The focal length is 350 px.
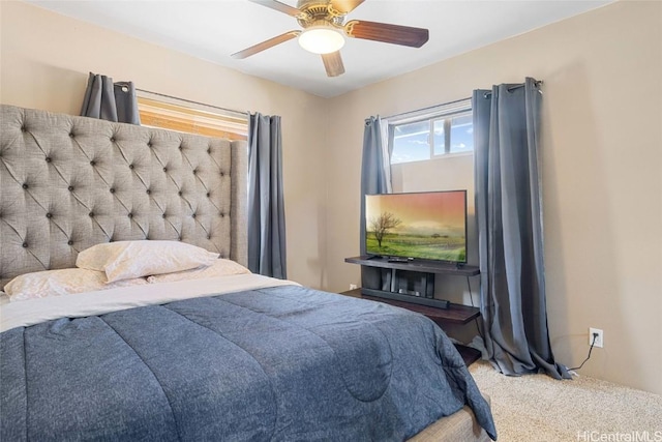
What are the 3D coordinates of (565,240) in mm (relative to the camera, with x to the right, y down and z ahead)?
(1552, 130, 2307)

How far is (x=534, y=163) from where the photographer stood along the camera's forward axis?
7.55 feet

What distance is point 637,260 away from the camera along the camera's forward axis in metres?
2.05

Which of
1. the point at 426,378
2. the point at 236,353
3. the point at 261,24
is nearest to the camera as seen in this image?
the point at 236,353

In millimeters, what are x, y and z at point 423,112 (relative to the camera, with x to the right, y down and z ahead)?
(785, -921, 2953)

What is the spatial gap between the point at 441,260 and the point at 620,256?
106 cm

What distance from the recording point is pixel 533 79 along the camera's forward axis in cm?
234

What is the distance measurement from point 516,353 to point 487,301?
1.20ft

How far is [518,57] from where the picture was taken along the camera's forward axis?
2.48 m

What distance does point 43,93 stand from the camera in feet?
6.81

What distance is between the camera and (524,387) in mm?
2102

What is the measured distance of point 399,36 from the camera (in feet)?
5.52

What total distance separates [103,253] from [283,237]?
1456 mm

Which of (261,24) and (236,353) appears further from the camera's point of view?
(261,24)

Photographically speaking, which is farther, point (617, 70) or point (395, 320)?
point (617, 70)

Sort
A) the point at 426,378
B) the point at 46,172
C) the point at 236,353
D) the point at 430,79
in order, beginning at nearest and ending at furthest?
the point at 236,353 → the point at 426,378 → the point at 46,172 → the point at 430,79

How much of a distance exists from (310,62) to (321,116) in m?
0.87

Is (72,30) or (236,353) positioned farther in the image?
(72,30)

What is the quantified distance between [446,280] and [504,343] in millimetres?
650

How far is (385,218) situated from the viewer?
2922 millimetres

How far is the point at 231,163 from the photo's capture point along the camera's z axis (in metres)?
2.68

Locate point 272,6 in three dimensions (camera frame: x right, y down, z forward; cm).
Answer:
(-26, -95, 154)

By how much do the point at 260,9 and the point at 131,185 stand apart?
1342 mm
